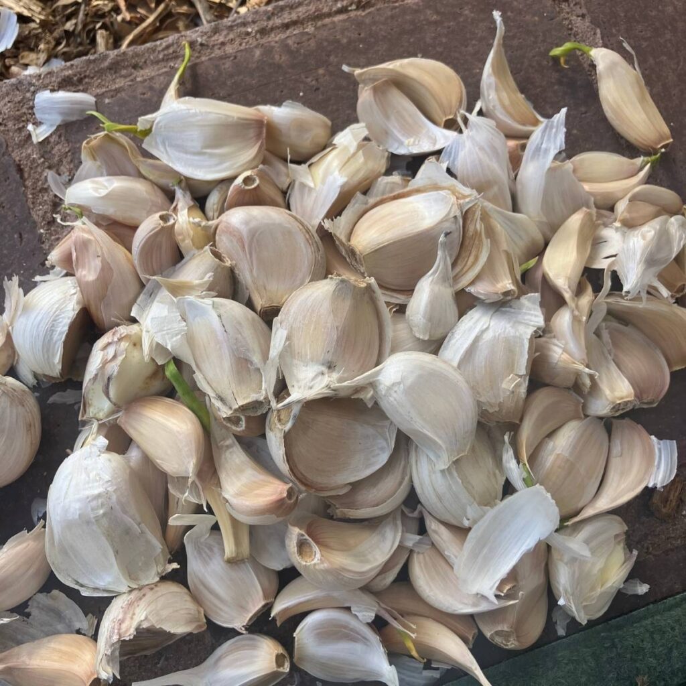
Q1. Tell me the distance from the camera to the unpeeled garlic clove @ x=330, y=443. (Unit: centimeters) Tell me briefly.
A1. Maybe 26.5 centimeters.

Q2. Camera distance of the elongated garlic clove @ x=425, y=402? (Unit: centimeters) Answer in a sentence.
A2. I'd say 25.7 centimeters.

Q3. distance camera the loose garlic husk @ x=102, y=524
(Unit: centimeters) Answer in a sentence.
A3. I'd say 26.3 centimeters.

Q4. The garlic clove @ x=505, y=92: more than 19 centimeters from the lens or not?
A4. yep

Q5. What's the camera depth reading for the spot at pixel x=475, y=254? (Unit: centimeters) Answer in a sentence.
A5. I'd estimate 27.5 centimeters.

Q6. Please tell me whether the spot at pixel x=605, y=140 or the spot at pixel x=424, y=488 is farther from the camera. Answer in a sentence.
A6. I'd go with the spot at pixel x=605, y=140.

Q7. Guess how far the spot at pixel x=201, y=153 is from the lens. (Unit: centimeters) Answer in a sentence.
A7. It's 29.2 centimeters away.

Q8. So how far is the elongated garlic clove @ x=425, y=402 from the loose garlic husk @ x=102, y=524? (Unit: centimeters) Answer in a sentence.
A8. My estimate is 8.5 centimeters.

